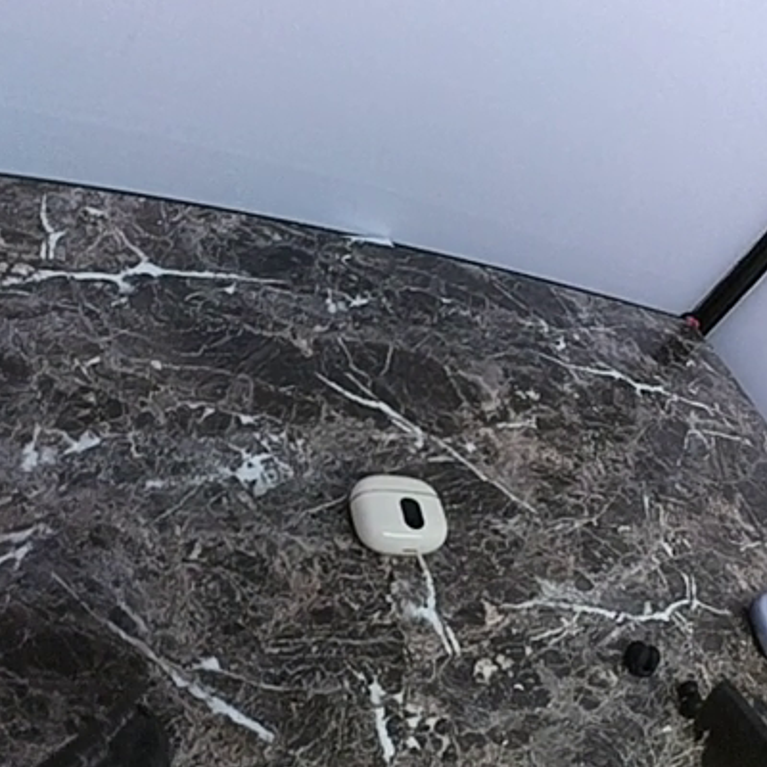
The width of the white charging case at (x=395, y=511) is 5.1 centimetres.
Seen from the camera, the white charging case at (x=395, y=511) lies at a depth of 33.7 centimetres.
